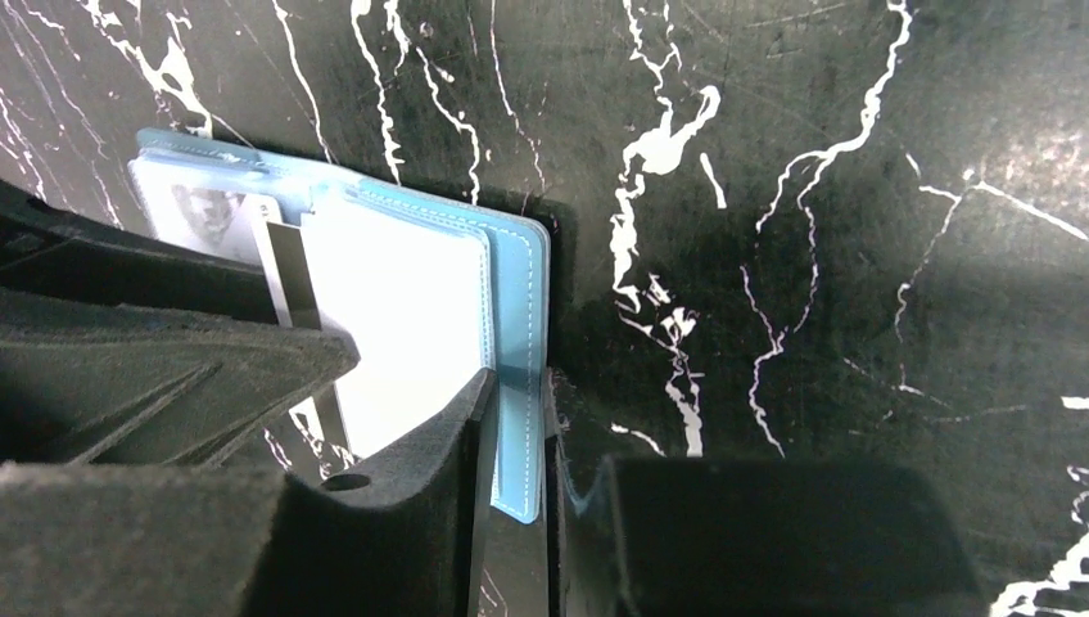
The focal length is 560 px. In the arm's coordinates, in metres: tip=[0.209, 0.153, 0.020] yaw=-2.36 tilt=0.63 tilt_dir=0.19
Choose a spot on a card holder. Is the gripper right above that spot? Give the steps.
Card holder: pixel (326, 198)
Spot straight below the gripper: (516, 380)
Offset right in the image ≈ -0.057 m
Offset up in the image ≈ 0.042 m
Image right, in the arm's axes = (cos(yaw), sin(yaw)) = (cos(-2.36), sin(-2.36)) = (-0.710, -0.704)
Image up, in the arm's axes = (-sin(yaw), cos(yaw)) = (0.704, -0.710)
Move = offset right × image right + offset up × image up = -0.057 × (-0.710, -0.704) + 0.042 × (0.704, -0.710) = (0.070, 0.010) m
New position = tip + move = (0.209, 0.153) + (0.070, 0.010) = (0.279, 0.163) m
Length of the move = √(0.070² + 0.010²) = 0.071 m
Lined up (within 0.02 m)? 0.071 ≥ 0.02, so no
